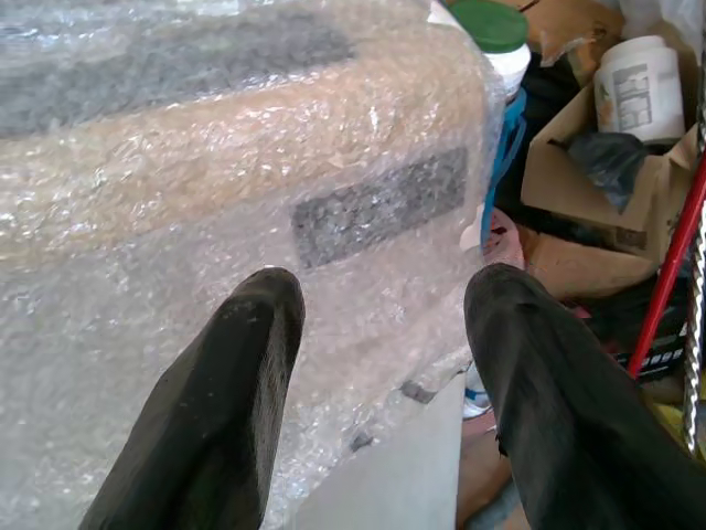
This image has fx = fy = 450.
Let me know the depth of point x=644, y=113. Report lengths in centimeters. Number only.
78.2
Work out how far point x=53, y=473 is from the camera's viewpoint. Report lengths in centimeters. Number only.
25.9
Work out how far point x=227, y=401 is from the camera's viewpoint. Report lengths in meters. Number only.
0.060
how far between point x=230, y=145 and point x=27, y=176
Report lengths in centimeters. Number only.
9.8
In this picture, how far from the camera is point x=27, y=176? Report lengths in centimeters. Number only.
21.8
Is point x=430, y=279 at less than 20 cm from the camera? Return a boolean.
false
